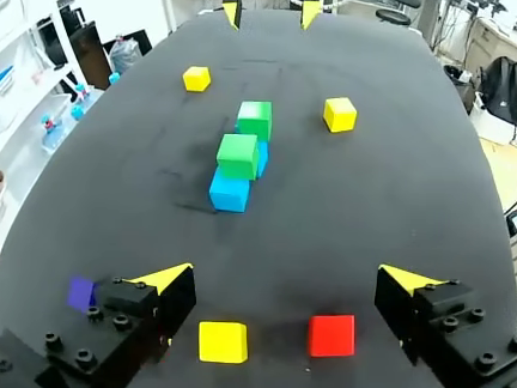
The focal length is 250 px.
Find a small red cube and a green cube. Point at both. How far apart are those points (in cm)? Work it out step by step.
Small red cube: at (333, 332), depth ≈ 14.7 cm
Green cube: at (239, 152), depth ≈ 20.7 cm
Difference in the image plane ≈ 14.5 cm
Depth difference = 20.7 - 14.7 = 6.0 cm
Distance = √(difference in the image plane² + depth difference²) = √(14.5² + 6.0²) = 15.7 cm
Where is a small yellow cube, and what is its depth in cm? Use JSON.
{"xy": [196, 78], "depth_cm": 34.6}
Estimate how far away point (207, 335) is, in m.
0.144
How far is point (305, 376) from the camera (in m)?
0.149
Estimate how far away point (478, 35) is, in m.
1.310
